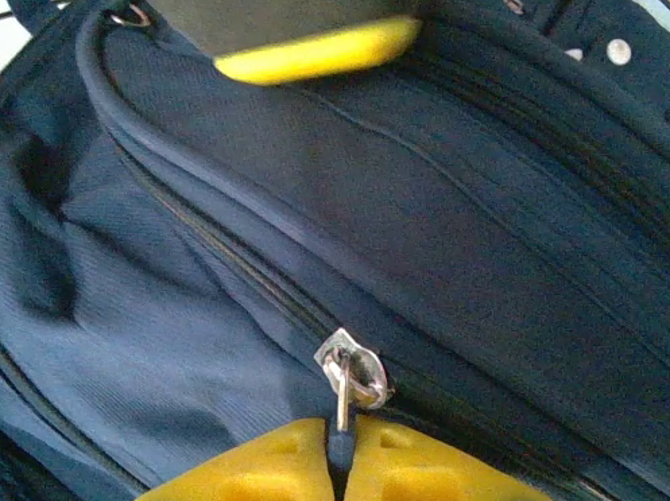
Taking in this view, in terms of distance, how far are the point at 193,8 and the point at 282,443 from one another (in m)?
0.069

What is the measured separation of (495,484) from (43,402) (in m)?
0.103

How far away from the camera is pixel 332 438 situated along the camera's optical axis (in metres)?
0.080

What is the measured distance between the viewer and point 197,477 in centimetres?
6.9

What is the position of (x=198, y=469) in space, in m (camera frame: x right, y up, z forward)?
(-0.018, -0.030, 0.071)

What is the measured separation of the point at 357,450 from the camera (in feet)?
0.253

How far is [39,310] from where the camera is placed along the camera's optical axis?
0.116 m

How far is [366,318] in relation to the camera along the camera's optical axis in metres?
0.099

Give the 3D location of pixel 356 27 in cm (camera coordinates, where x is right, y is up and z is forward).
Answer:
(0.4, 3.7, 8.8)

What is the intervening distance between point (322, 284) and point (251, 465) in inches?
1.46

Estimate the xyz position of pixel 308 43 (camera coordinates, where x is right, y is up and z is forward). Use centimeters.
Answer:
(-0.5, 3.5, 9.1)

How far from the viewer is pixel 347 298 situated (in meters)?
0.100

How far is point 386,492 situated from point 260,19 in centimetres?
7.3

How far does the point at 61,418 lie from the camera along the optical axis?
12.0 centimetres

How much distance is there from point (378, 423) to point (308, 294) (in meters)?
0.027

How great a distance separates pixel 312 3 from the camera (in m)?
0.083

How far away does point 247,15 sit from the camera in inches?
3.36
